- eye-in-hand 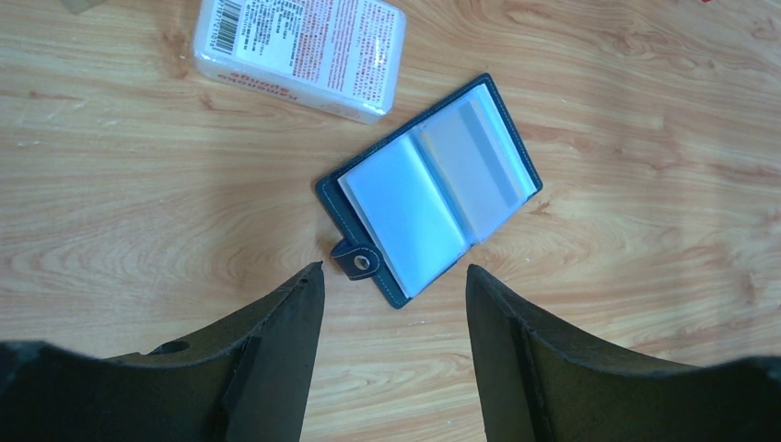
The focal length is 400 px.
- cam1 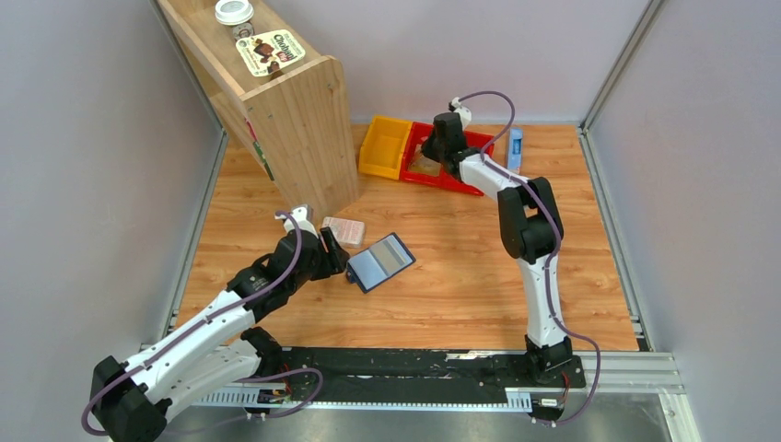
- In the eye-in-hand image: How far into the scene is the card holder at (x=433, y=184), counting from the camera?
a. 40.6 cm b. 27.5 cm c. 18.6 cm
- b. 27.5 cm
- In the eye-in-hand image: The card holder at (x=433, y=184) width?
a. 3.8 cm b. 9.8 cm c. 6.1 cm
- b. 9.8 cm
